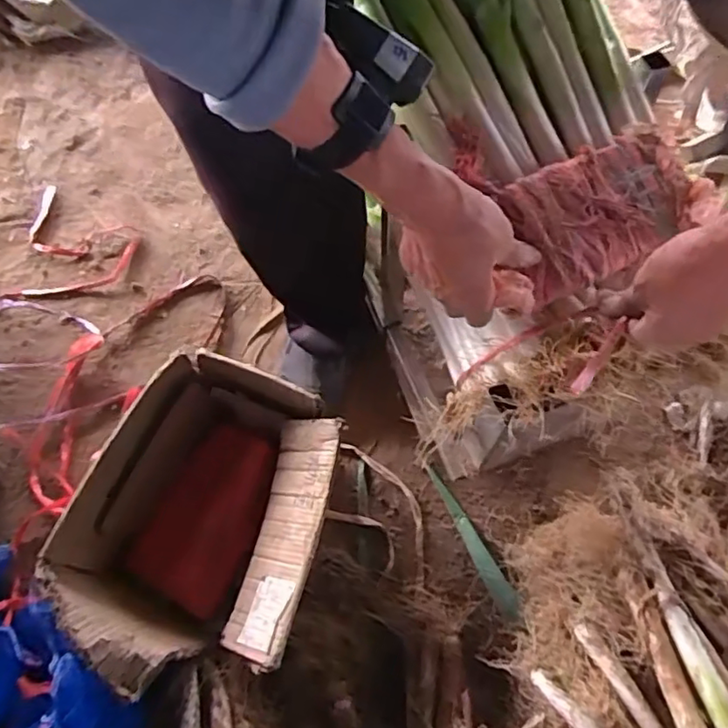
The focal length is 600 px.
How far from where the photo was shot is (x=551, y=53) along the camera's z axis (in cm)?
60.6

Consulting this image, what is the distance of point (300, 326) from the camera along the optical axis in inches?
36.71

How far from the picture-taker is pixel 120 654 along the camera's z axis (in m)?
0.653

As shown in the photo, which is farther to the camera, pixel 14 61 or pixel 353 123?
pixel 14 61

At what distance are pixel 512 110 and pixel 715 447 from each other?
2.178 feet

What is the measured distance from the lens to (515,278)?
493 millimetres

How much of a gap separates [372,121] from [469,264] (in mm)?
136

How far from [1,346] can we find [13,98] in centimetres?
63.2

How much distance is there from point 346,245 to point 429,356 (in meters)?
0.237

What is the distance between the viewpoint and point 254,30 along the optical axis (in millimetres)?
293

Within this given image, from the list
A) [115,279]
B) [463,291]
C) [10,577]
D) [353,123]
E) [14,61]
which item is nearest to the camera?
[353,123]

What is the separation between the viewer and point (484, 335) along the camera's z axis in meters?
0.585

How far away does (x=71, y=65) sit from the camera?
134.3 centimetres

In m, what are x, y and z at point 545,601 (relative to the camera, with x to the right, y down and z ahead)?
(0.210, 0.276, 0.696)

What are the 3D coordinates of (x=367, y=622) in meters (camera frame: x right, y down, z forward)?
(0.005, 0.358, 0.831)

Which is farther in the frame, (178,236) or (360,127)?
(178,236)

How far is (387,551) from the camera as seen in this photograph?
34.31 inches

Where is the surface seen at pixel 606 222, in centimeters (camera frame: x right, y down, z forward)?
(21.6, -12.6, 53.5)

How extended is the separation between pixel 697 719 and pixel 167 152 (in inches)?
48.32

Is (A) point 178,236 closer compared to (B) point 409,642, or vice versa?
(B) point 409,642

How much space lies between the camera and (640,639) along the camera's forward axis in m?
0.649

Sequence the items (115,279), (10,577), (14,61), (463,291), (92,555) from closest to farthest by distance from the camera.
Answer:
(463,291)
(92,555)
(10,577)
(115,279)
(14,61)

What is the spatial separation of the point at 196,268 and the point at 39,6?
834mm
